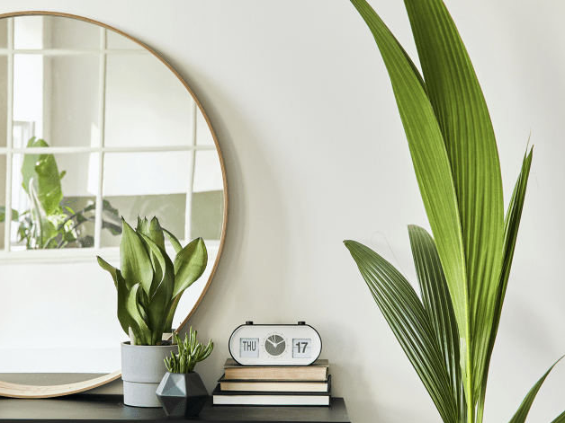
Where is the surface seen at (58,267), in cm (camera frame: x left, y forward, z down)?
(57, 162, 14)

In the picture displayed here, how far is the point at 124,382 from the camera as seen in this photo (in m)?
1.47

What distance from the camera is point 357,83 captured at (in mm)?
1679

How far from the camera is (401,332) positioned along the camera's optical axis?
4.70ft

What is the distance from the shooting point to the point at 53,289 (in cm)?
162

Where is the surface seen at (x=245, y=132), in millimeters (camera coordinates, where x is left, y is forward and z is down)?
(96, 1667, -202)

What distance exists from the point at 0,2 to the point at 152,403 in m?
1.10

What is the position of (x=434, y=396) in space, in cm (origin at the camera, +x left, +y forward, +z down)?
(-31, 138, 38)

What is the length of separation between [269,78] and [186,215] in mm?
410

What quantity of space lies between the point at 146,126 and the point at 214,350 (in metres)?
0.60

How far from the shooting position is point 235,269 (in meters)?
1.65

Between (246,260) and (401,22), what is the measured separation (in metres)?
0.72

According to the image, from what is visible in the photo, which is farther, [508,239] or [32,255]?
[32,255]

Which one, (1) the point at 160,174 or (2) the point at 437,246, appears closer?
(2) the point at 437,246

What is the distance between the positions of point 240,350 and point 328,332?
0.24 metres

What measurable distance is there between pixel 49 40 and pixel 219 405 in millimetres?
1007

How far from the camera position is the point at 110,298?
1627mm

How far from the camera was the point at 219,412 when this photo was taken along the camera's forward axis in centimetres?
143

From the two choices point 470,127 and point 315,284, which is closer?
point 470,127

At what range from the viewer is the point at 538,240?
1.67 metres

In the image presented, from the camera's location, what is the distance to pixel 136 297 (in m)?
1.42
